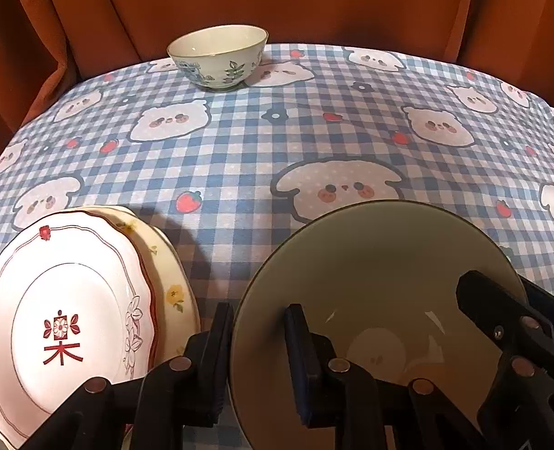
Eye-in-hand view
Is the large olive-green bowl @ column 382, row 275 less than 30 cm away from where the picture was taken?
yep
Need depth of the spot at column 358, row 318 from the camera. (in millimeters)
132 mm
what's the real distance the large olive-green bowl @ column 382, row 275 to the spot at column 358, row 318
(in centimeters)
2.5 cm
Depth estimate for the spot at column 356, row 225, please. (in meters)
0.118 m
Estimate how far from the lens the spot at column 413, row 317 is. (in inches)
5.0 in
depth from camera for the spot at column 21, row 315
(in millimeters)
142 mm
